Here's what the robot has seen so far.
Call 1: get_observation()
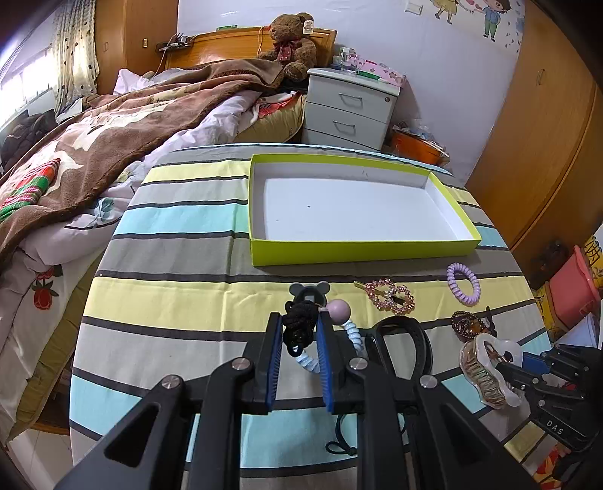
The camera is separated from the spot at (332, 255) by 20.4 cm.
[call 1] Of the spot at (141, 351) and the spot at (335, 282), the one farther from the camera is the spot at (335, 282).
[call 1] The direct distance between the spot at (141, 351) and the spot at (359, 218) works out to 25.5 cm.
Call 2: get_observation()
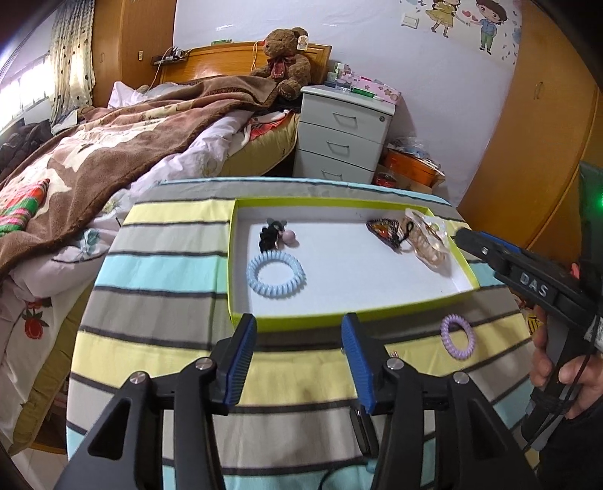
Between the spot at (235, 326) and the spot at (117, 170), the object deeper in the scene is the spot at (117, 170).
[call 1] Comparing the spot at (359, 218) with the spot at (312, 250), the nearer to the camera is the spot at (312, 250).
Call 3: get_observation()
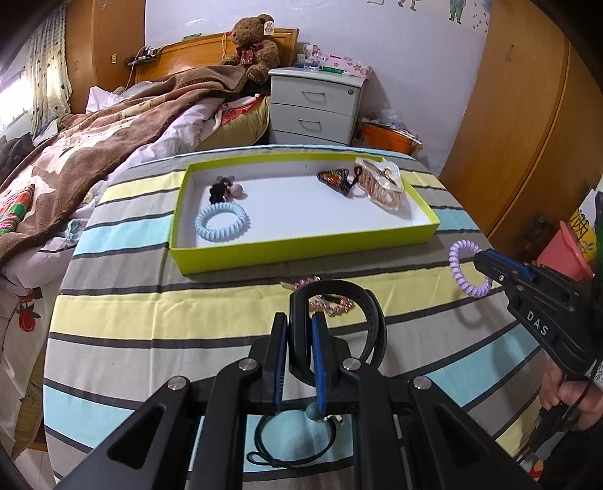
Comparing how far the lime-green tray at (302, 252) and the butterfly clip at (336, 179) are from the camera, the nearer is the lime-green tray.
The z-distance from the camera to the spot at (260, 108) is 87.8 cm.
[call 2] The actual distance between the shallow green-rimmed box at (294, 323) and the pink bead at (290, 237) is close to 10.4 cm.
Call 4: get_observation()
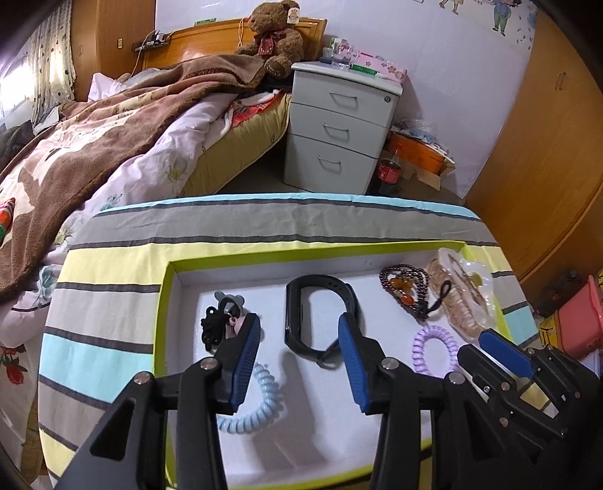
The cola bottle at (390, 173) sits 91.0 cm from the camera.
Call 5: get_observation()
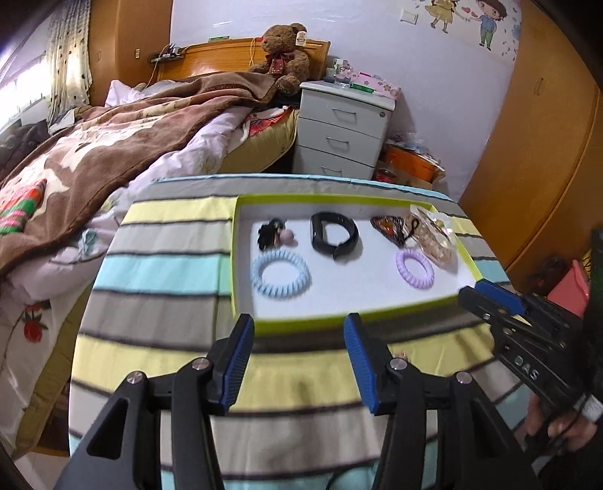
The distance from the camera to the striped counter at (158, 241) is 23.1 cm.
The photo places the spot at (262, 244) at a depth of 23.4 cm.
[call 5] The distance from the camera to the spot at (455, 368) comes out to 17.3 cm.
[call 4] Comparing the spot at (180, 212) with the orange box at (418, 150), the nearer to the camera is the spot at (180, 212).
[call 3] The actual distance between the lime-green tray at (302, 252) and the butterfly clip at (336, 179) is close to 13.1 cm.
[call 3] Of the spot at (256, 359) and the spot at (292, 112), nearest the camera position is the spot at (256, 359).
